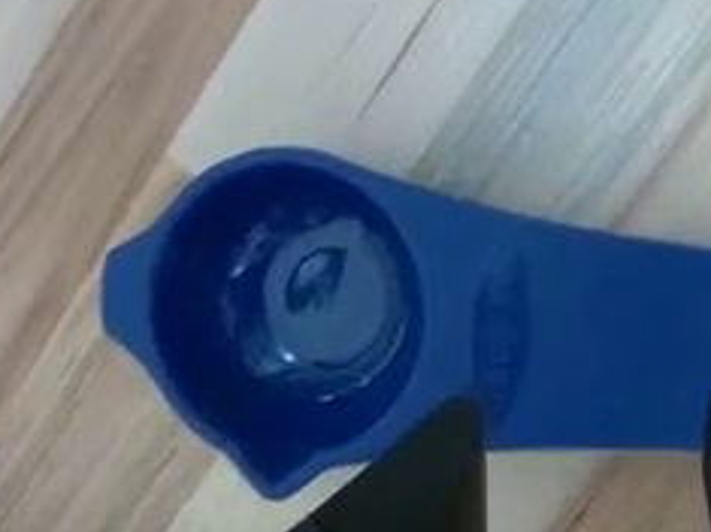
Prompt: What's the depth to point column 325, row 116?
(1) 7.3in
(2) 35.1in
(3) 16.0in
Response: 1

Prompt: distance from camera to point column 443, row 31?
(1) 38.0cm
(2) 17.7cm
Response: 2

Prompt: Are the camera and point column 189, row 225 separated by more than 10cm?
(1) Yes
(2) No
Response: 1

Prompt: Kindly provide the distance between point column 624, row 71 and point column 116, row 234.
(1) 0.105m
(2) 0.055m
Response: 1

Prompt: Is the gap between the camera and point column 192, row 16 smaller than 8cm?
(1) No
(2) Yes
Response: 1

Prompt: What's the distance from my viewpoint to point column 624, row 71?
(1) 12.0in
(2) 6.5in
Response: 2

